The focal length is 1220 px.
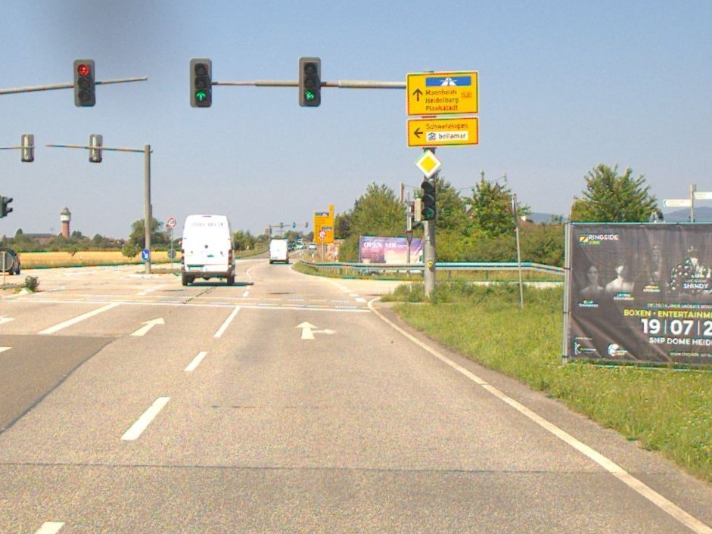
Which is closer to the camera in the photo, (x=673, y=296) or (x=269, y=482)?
(x=269, y=482)

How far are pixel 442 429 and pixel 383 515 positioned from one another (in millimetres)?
3660

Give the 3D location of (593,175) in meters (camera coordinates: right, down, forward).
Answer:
(13.36, -4.89, 68.84)

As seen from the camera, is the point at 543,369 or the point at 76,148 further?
the point at 76,148

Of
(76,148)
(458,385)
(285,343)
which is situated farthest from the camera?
(76,148)

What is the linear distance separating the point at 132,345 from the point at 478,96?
1785 centimetres

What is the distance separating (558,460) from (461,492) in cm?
143

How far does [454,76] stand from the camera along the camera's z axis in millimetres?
35641

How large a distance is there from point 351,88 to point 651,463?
28016 millimetres

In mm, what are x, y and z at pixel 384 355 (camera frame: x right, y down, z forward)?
(438, 1297, 18835)

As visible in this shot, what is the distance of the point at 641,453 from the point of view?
31.7 ft

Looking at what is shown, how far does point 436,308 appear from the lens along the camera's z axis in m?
29.4

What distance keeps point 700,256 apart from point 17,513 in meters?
10.8

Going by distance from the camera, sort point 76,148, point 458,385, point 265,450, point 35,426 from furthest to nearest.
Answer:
point 76,148
point 458,385
point 35,426
point 265,450

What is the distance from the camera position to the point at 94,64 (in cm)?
3780

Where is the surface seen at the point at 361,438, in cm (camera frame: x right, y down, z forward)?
(5, 137, 1028)

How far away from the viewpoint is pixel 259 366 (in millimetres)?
16857

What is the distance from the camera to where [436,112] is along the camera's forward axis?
3582 centimetres

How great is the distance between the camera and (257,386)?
46.6ft

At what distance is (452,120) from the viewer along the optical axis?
35.7m

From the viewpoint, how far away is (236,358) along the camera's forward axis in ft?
58.7

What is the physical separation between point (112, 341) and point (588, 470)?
13.1 meters

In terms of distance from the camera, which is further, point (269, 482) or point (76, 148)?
point (76, 148)
